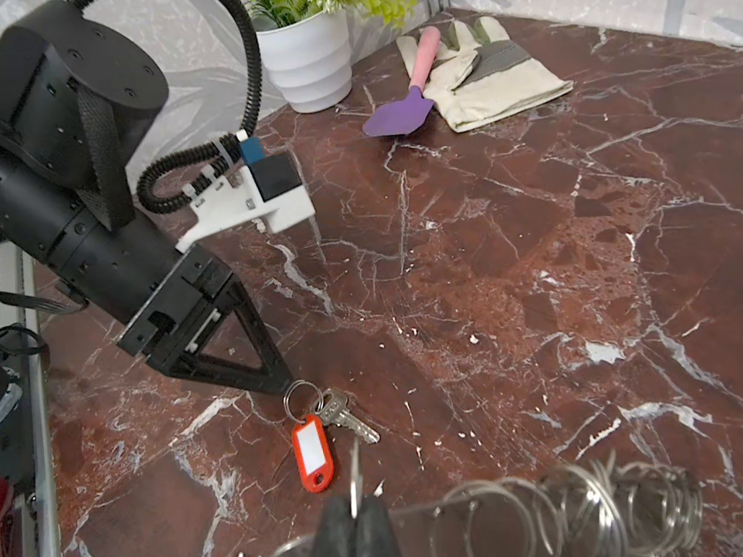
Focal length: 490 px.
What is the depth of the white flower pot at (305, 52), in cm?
60.4
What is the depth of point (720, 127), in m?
0.411
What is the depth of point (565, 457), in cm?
26.4
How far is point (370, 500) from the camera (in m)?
0.088
